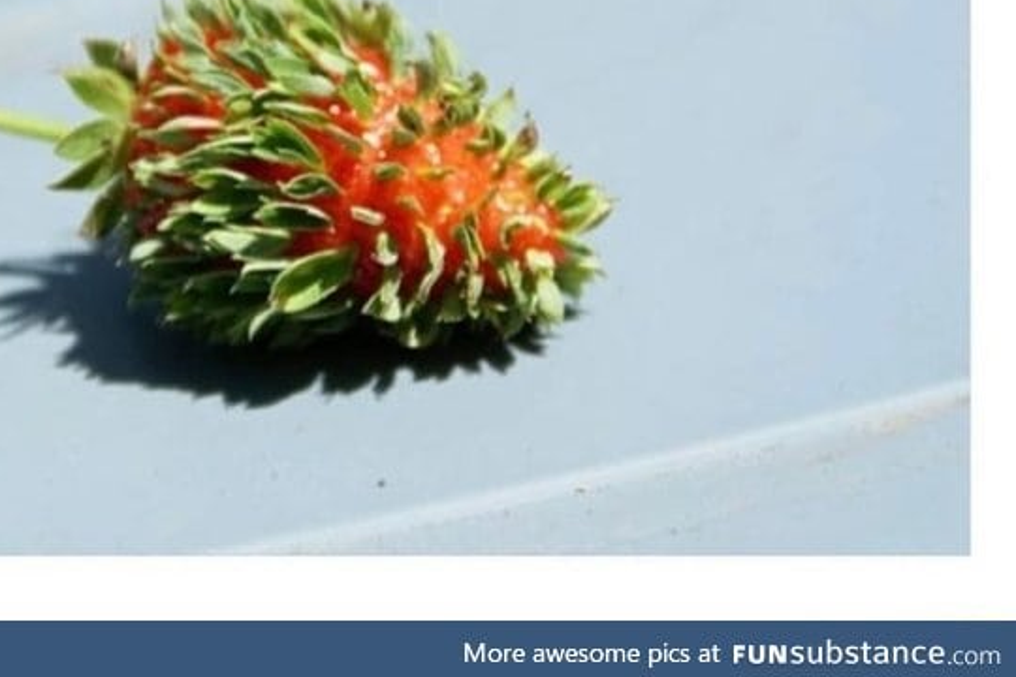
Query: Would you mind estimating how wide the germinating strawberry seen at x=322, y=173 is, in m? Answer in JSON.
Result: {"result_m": 0.023}
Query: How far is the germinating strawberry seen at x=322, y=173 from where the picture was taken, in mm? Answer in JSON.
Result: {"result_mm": 257}
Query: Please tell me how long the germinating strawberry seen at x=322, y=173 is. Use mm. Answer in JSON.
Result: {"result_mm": 37}
